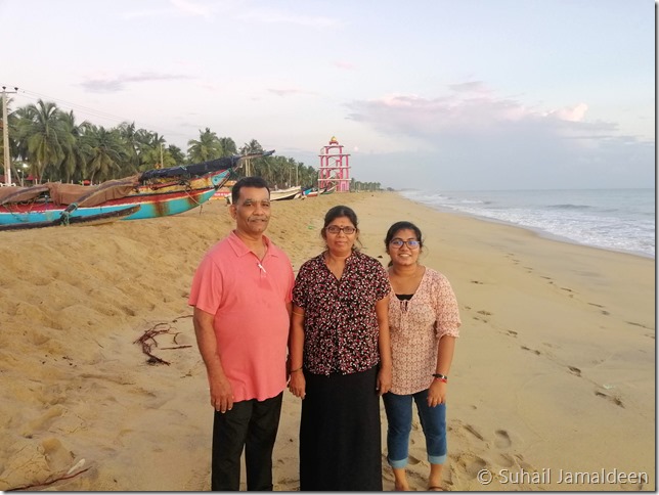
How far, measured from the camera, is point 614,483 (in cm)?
262

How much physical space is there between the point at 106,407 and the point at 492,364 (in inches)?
137

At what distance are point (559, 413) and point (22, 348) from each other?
14.8 feet

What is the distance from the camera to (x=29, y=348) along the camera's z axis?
3.56m

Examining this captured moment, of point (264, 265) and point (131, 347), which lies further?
point (131, 347)

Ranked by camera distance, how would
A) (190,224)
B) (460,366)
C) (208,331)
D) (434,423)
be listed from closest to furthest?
(208,331)
(434,423)
(460,366)
(190,224)

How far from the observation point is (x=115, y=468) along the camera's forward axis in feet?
7.79

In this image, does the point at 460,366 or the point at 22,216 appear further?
the point at 22,216

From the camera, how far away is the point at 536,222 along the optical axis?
2530 centimetres

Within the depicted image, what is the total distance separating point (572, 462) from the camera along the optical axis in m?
2.76

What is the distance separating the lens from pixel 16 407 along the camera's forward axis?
2.71 m

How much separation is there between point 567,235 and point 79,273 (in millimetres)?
18357

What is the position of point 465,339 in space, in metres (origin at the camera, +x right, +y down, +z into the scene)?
(1.58, 1.07, 4.80)

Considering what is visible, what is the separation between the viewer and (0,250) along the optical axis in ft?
17.2

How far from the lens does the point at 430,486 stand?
2465 millimetres

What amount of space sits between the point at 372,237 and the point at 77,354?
11.3 m

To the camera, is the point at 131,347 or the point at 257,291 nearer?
the point at 257,291

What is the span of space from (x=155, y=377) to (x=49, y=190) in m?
10.8

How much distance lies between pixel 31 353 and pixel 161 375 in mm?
1085

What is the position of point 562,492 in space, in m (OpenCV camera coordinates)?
(1.41, 1.48, 2.50)

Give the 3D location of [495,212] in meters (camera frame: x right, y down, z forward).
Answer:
(14.66, -3.11, 36.38)

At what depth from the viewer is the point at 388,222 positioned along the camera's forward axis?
22.2m

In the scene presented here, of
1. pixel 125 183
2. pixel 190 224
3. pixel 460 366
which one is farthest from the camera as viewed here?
pixel 125 183
